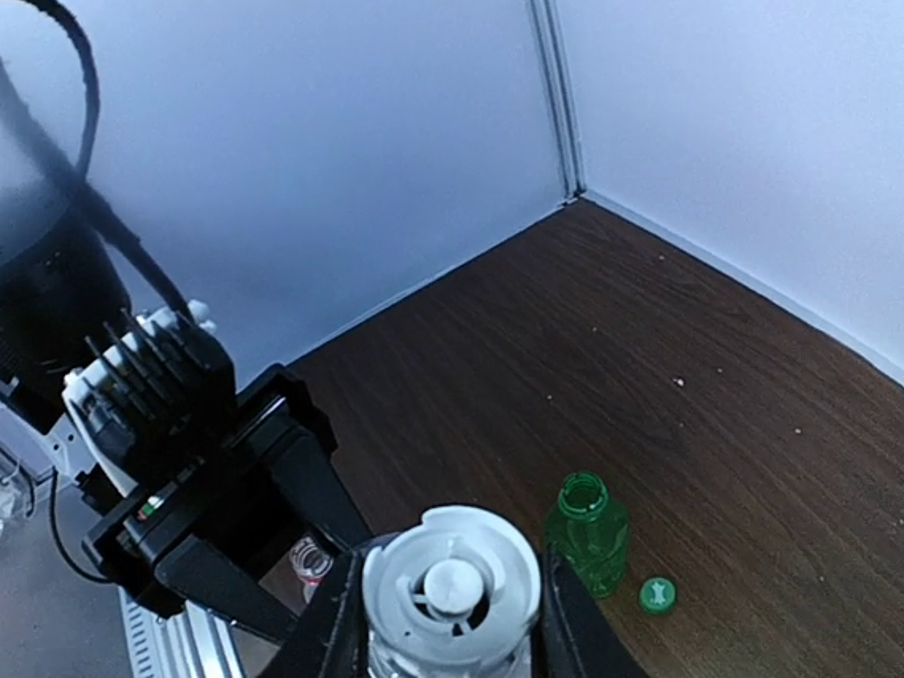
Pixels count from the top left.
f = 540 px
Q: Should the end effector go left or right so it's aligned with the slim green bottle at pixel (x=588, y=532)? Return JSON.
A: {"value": "right"}
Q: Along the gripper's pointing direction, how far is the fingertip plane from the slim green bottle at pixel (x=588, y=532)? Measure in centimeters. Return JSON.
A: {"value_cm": 16.6}
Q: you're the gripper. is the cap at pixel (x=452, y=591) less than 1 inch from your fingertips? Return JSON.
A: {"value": true}
